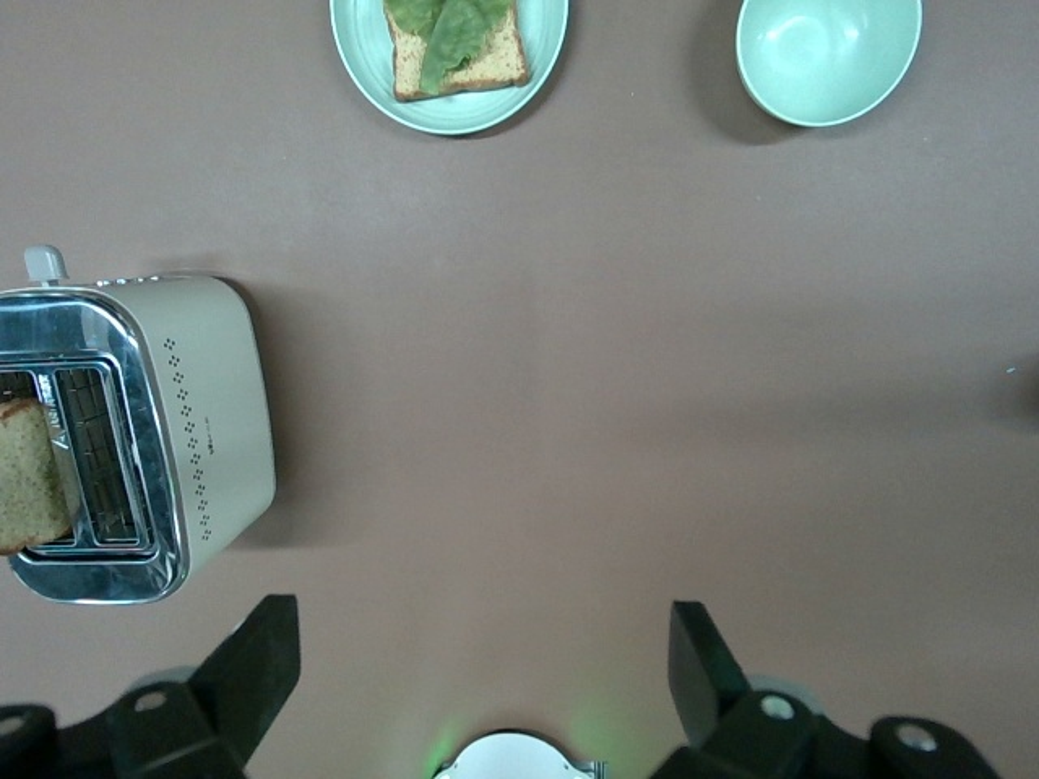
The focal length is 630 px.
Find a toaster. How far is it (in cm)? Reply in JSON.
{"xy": [142, 372], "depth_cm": 45.1}
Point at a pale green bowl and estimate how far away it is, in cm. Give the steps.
Position in the image: (820, 60)
Edges: (737, 63), (909, 63)
Apparent size = 909 − 737 = 172 px
Real size ≈ 12.8 cm
Depth = focal length × real size ÷ apparent size = 630 × 12.8 ÷ 172 = 46.9 cm
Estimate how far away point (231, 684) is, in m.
0.117
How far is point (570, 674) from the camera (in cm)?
68.7
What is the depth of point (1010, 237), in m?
0.548
